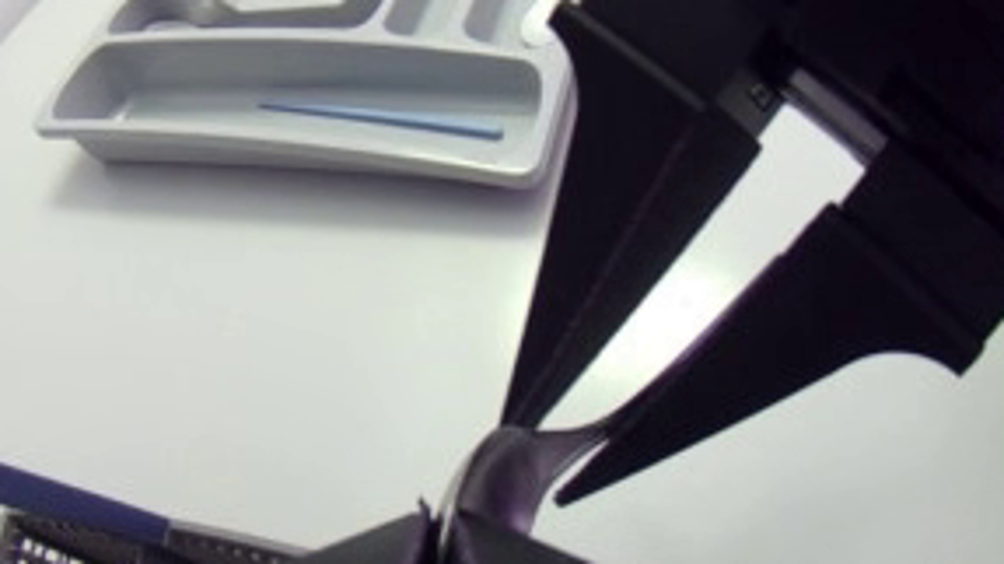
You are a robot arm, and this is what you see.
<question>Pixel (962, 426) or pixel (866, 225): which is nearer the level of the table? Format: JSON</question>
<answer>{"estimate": "pixel (962, 426)"}</answer>
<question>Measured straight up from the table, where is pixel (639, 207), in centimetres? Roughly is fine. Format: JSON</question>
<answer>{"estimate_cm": 24}</answer>
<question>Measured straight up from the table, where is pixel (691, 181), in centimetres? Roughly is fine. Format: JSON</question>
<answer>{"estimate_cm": 25}</answer>
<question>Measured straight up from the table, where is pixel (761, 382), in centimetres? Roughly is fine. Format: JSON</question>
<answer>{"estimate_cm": 23}</answer>
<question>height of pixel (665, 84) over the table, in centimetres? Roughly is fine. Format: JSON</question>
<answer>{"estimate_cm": 26}</answer>
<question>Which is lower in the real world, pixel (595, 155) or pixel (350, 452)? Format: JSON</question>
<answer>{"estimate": "pixel (350, 452)"}</answer>
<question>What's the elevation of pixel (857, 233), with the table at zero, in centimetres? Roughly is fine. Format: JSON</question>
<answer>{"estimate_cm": 25}</answer>
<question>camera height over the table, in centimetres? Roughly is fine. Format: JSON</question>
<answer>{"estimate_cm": 34}</answer>
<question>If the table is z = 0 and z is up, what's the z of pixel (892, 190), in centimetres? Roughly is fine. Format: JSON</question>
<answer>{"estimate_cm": 25}</answer>
